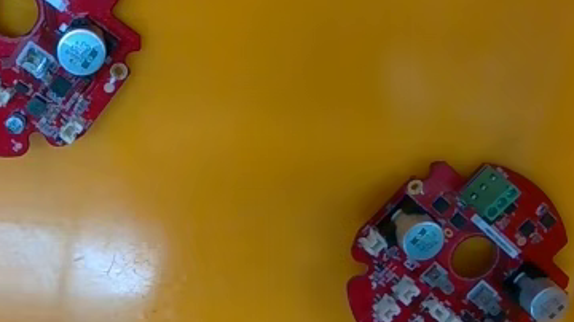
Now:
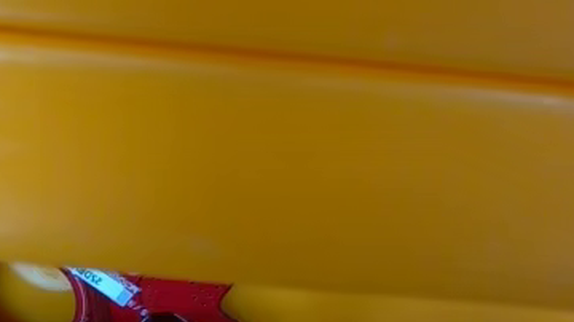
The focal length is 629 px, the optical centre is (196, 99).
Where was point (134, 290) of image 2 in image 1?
[67, 3]
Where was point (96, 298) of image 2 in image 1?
[48, 8]
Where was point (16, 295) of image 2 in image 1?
[7, 12]
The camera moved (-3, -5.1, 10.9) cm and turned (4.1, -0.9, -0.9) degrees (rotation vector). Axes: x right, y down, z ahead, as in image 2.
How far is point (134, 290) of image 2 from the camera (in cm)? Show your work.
Same point in image 1: (67, 3)
Lens distortion: small
With the camera's turn undone = (67, 3) rotated by (-4.1, 0.9, 0.9) degrees = (79, 47)
Shift in y = 47 − 290 = -243 px
Pixels from centre = 47 − 99 = -52 px
Depth = (focal length × move down − pixels from centre × move ahead) / shift = (629 × (-5.1) − (-52) × 10.9) / (-243) = (-3207.9 − (-566.8)) / (-243) = -2641.1 / (-243) = 10.9 cm
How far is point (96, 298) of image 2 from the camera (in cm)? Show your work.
Same point in image 1: (48, 8)
Lens distortion: small
With the camera's turn undone = (48, 8) rotated by (-4.1, 0.9, 0.9) degrees = (61, 52)
Shift in y = 52 − 298 = -246 px
Pixels from centre = 52 − 99 = -47 px
Depth = (focal length × move down − pixels from centre × move ahead) / shift = (629 × (-5.1) − (-47) × 10.9) / (-246) = (-3207.9 − (-512.3)) / (-246) = -2695.6 / (-246) = 11.0 cm
